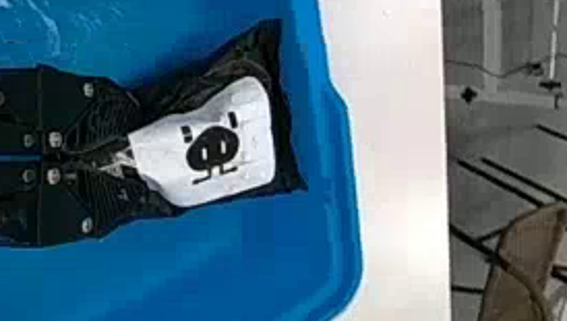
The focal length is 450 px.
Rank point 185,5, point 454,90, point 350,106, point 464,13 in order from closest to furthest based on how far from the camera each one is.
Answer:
point 185,5 < point 350,106 < point 454,90 < point 464,13

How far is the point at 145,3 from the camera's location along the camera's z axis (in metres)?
0.223

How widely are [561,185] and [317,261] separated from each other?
274.1 cm

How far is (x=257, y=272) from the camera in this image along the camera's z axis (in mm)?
268

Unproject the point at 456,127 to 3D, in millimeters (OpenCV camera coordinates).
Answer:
(703, -135, 1816)

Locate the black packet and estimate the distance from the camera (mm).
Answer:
[284, 133], 223 mm

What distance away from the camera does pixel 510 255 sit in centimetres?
133.6

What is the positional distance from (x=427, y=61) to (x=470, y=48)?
151.3 centimetres

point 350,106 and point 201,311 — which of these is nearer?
point 201,311

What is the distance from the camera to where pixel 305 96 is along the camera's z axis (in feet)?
0.710

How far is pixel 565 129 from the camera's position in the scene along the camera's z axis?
2.393m

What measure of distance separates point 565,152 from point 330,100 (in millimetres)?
2715

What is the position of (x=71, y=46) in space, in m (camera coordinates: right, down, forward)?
(-0.099, -0.053, 0.207)

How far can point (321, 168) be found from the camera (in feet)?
0.747

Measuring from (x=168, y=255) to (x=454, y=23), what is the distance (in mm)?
1644

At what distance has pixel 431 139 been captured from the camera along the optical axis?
39.7cm

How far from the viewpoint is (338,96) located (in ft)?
0.715

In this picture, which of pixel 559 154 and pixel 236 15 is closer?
pixel 236 15
